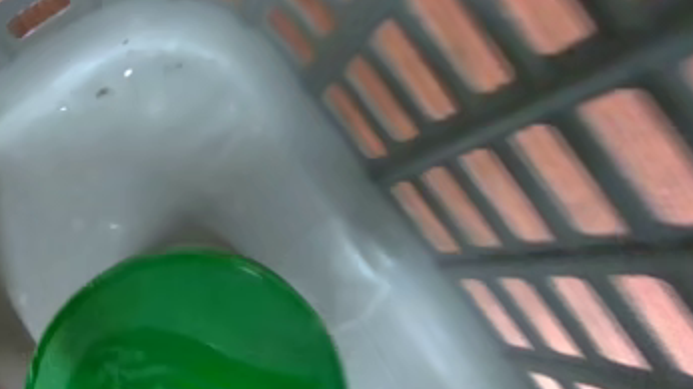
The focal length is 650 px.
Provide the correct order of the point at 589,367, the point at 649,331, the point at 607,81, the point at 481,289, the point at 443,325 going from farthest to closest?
the point at 443,325 → the point at 481,289 → the point at 589,367 → the point at 649,331 → the point at 607,81

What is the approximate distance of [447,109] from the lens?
0.149 metres

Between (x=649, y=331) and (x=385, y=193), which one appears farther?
(x=385, y=193)

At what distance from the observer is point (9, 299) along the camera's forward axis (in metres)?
0.194

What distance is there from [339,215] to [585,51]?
117 millimetres

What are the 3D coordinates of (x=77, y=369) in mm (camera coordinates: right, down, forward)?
(-52, 34, 118)

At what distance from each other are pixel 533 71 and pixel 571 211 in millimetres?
32

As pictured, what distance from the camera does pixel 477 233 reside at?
0.176 m

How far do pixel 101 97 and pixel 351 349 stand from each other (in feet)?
0.378

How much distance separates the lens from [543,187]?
13.8 centimetres

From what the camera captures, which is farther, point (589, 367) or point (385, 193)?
point (385, 193)

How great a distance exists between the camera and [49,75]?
7.66 inches

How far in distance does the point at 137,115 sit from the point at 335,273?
0.082 metres

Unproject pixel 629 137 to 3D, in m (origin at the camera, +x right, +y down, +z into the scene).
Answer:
(0.043, -0.009, 0.110)

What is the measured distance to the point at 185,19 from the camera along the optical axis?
0.201 metres

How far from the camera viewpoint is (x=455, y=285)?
0.209 meters

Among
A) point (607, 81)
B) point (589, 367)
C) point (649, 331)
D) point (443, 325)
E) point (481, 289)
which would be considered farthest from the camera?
point (443, 325)

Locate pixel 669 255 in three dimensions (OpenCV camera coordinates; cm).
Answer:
(5.4, 1.1, 12.1)

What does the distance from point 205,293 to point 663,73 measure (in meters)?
0.083

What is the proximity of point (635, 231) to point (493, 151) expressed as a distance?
3.3cm

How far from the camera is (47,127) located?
0.653ft

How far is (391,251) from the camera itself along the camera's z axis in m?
0.214
